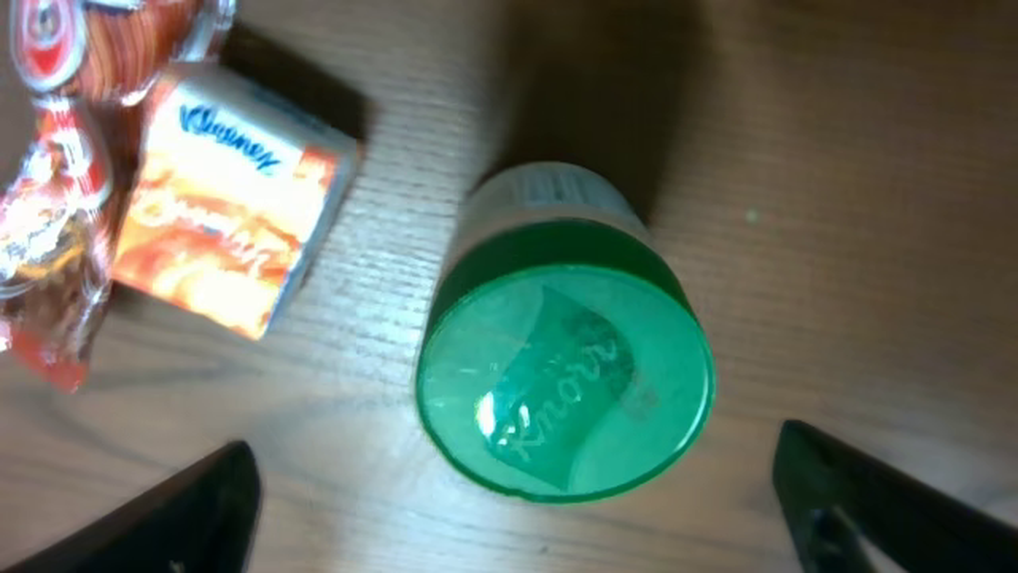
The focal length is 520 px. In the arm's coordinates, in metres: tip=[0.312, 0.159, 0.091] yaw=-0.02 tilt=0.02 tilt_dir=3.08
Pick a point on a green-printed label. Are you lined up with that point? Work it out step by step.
Green-printed label: at (563, 384)
Spot straight below the gripper: (504, 448)
Offset right in the picture ≈ 0.011 m
Offset up in the picture ≈ 0.014 m
Picture right, in the arm's axes = (cos(yaw), sin(yaw)) = (cos(-0.02), sin(-0.02)) = (1.000, -0.020)
Picture up, in the arm's axes = (-sin(yaw), cos(yaw)) = (0.020, 1.000)
Move = offset right * picture right + offset up * picture up = 0.011 * (1.000, -0.020) + 0.014 * (0.020, 1.000) = (0.011, 0.014) m
Goal = tip + move = (0.312, 0.159) + (0.011, 0.014) = (0.323, 0.173) m
Length of the move = sqrt(0.011^2 + 0.014^2) = 0.018 m
Lined up (within 0.02 m)? 0.018 < 0.02, so yes
